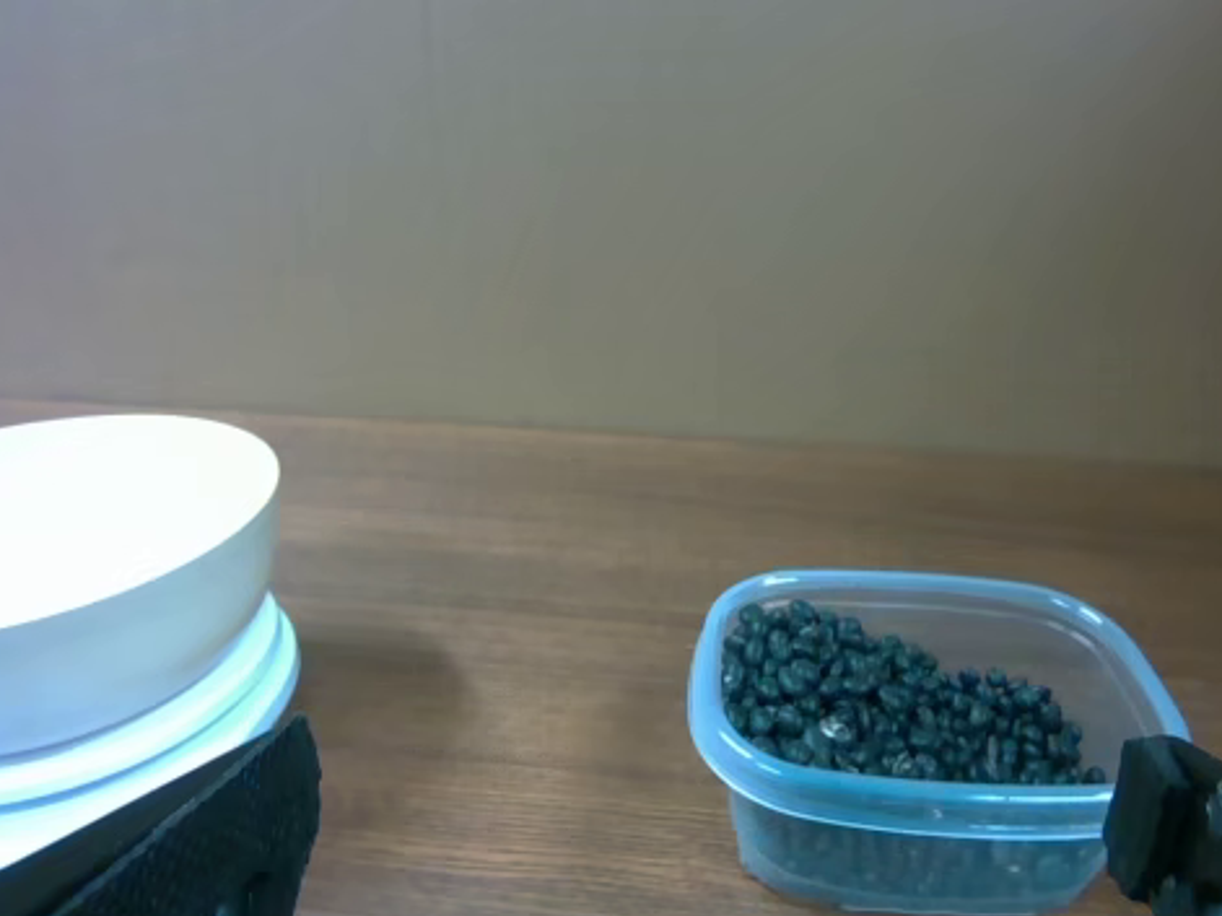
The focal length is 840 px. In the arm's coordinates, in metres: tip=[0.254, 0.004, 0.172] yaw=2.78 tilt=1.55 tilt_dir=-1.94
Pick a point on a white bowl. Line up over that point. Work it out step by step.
White bowl: at (89, 520)
Going straight down, the gripper lands: below the picture
Gap right in the picture ≈ -0.277 m
Gap up in the picture ≈ 0.249 m
Picture right, in the arm's axes = (cos(yaw), sin(yaw)) = (cos(2.78), sin(2.78)) = (-0.935, 0.354)
Picture up, in the arm's axes = (-sin(yaw), cos(yaw)) = (-0.354, -0.935)
Move = gap right * picture right + gap up * picture up = -0.277 * (-0.935, 0.354) + 0.249 * (-0.354, -0.935) = (0.171, -0.331) m
New position = tip + move = (0.254, 0.004) + (0.171, -0.331) = (0.425, -0.327) m
Distance to move = sqrt(0.171^2 + (-0.331)^2) = 0.373 m
Lined up before moving (within 0.02 m)? 0.373 >= 0.02, so no
